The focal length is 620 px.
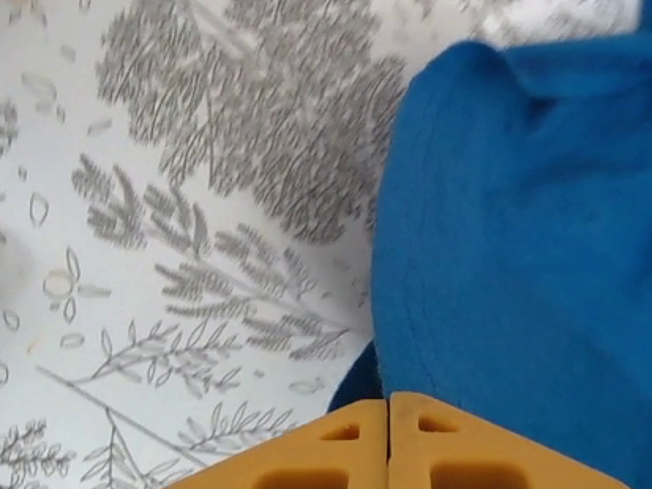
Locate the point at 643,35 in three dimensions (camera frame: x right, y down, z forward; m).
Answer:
(0.132, -0.087, 0.242)

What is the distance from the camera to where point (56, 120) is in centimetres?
20.1

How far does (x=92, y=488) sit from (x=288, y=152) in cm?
12.3

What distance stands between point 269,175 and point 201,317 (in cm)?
5.3

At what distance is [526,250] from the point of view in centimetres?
23.4

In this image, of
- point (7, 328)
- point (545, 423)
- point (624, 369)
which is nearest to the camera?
point (7, 328)

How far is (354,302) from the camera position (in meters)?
0.226

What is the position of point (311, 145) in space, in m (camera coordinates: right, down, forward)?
(-0.005, -0.036, 0.223)

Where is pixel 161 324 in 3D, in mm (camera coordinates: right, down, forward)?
(-53, 25, 208)

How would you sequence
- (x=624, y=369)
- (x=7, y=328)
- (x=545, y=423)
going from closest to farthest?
(x=7, y=328) < (x=545, y=423) < (x=624, y=369)

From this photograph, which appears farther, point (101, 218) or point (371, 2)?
point (371, 2)

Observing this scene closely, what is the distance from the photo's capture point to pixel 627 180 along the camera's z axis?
0.814 ft

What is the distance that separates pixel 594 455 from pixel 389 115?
6.03 inches

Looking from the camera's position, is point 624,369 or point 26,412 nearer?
point 26,412

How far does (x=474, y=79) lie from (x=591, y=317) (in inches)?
4.20

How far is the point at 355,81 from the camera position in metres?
0.229

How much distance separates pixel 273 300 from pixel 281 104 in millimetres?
69

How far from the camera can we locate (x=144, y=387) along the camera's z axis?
0.206 metres

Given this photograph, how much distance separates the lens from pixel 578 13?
258 mm

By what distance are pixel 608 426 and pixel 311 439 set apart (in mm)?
205

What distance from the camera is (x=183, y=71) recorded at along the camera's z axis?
0.212 meters

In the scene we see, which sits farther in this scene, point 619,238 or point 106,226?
point 619,238

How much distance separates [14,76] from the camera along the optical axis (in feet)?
0.649
